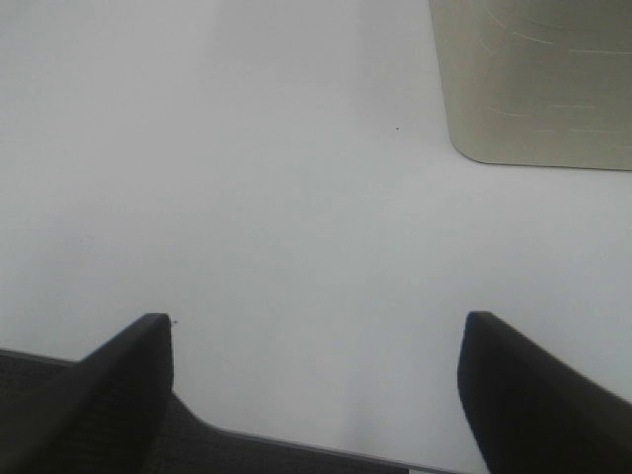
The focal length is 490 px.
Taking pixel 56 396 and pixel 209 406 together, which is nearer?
pixel 56 396

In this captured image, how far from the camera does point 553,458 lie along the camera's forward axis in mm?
81

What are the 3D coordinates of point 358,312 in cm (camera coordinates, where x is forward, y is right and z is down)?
(35.4, 3.1, 6.6)

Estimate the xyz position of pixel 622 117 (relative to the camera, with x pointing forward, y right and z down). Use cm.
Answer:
(36.9, 22.7, -7.6)

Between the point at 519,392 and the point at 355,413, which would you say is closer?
the point at 519,392

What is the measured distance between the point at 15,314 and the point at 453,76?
0.38 m

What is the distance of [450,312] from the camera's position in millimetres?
355

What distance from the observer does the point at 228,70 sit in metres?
0.48

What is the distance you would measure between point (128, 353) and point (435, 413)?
0.889 ft

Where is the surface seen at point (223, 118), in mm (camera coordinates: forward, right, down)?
(445, -83, -91)

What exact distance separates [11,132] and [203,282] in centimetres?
22.9

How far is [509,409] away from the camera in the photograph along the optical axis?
0.317 ft

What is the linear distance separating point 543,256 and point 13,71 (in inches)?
19.53

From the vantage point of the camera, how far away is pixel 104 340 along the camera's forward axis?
1.121ft

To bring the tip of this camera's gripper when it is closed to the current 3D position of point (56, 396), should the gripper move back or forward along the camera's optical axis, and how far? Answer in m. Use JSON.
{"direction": "back", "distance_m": 0.040}

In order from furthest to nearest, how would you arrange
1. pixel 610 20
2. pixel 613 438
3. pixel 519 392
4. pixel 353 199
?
pixel 353 199
pixel 610 20
pixel 519 392
pixel 613 438

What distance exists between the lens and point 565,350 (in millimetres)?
343

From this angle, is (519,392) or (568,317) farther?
(568,317)

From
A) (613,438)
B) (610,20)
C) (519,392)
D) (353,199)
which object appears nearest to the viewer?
(613,438)

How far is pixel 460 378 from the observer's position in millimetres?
123

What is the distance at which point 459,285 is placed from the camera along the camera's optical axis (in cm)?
36.6

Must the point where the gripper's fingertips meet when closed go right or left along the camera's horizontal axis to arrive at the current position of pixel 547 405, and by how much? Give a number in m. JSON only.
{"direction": "right", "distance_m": 0.038}

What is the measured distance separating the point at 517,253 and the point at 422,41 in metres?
0.24

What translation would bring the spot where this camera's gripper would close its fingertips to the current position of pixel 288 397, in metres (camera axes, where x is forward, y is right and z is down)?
(0.204, -0.018, 0.085)

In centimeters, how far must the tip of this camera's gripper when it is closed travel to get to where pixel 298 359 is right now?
22.6

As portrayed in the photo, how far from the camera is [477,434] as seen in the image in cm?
11.2

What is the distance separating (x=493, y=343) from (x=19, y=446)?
0.277 feet
